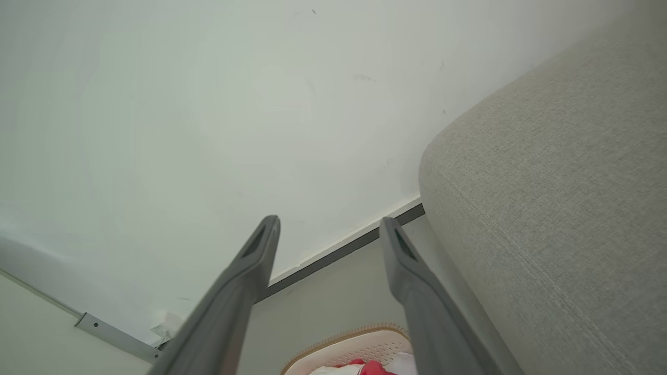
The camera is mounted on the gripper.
How much distance separates the camera from the surface at (252, 349), in centimetres?
around 79.7 centimetres

What's the depth to the surface at (470, 79), in centimetres?
around 58.8 centimetres

I'd like the distance from the camera to the surface at (547, 216). I need it in centimetres.
around 21.1 centimetres

What's the as-the-crow-flies distance from the surface at (547, 216) to the surface at (312, 332), in centimetres?
around 65.7 centimetres

